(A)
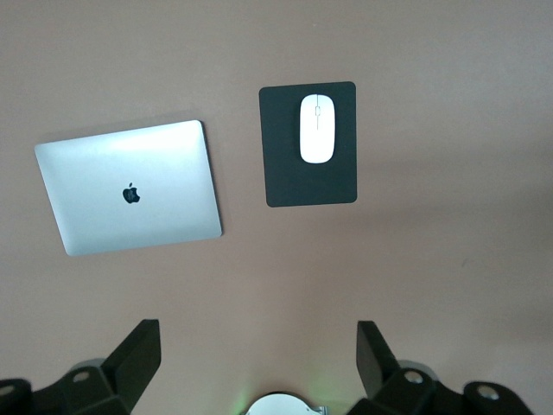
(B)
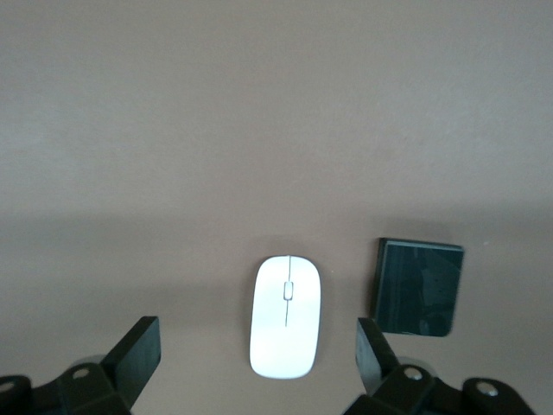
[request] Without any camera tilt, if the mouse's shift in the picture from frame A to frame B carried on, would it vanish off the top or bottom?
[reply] bottom
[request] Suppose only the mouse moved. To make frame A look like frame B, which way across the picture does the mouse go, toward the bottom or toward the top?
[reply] toward the bottom
